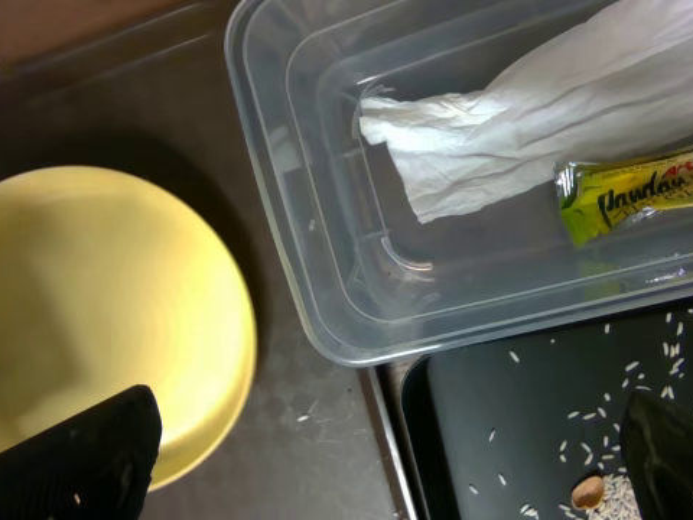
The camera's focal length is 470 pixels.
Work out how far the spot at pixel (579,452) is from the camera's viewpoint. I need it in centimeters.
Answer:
Estimated at 24.5cm.
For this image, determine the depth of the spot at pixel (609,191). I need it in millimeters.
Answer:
203mm or so.
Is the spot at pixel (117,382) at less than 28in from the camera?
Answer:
Yes.
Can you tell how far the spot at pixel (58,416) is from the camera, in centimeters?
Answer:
The camera is 32.1cm from the spot at pixel (58,416).
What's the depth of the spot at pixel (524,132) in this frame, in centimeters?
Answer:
That's 21.6cm.
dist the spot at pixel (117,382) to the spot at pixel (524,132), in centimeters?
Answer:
28.3cm
